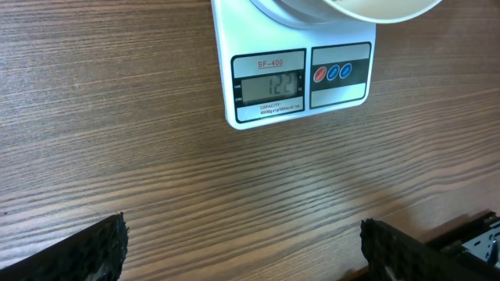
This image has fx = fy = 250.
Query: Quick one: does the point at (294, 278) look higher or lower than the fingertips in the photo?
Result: Lower
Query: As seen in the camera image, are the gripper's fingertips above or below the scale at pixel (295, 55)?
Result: Below
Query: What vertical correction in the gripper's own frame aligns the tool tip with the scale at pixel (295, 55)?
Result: Up 4.2 cm
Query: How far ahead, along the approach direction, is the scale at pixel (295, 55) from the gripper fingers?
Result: 15.2 cm
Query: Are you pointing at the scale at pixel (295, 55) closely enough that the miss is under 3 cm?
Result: No
